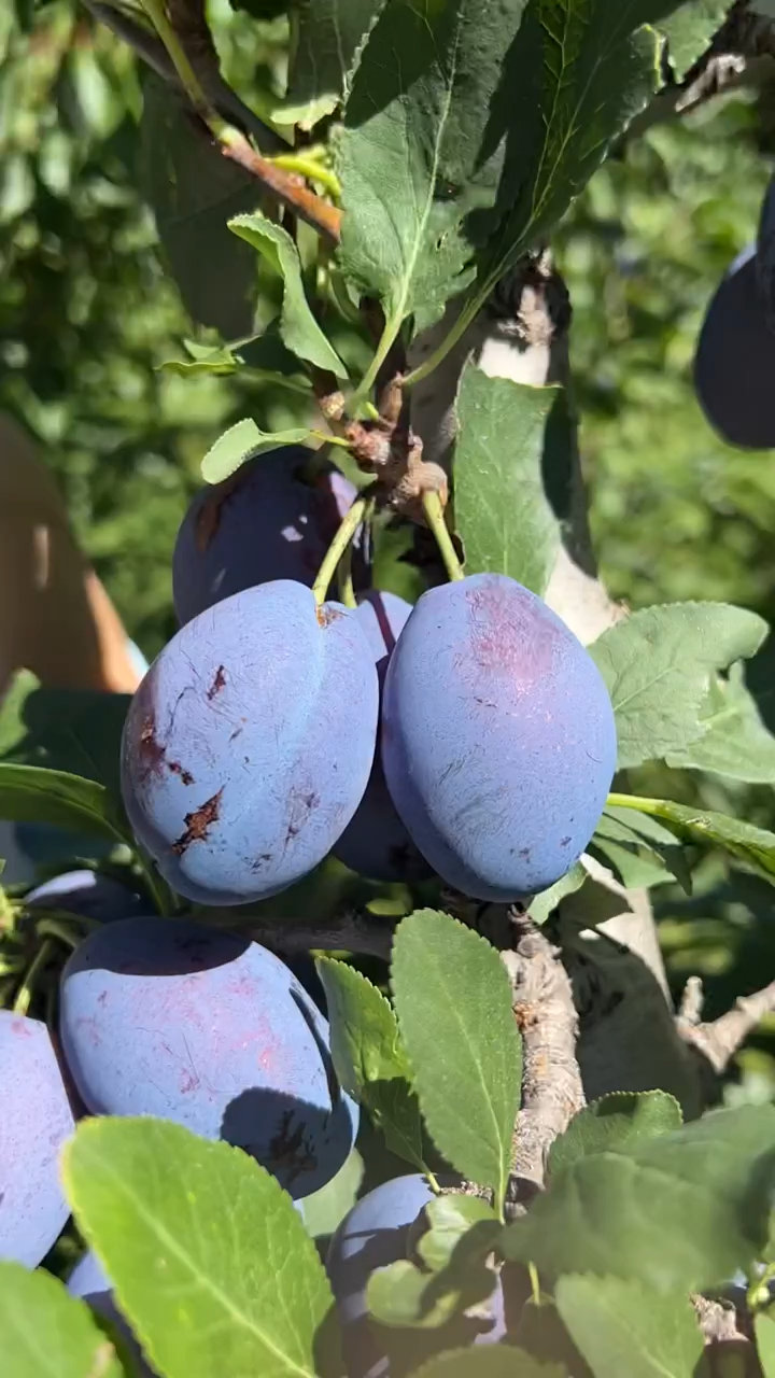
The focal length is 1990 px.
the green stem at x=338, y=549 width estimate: 0.3 cm.
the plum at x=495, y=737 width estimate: 3.5 cm.
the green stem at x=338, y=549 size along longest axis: 1.9 cm.
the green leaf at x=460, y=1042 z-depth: 27.2 cm.
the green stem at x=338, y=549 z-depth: 32.7 cm.
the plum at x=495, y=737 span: 5.0 cm.
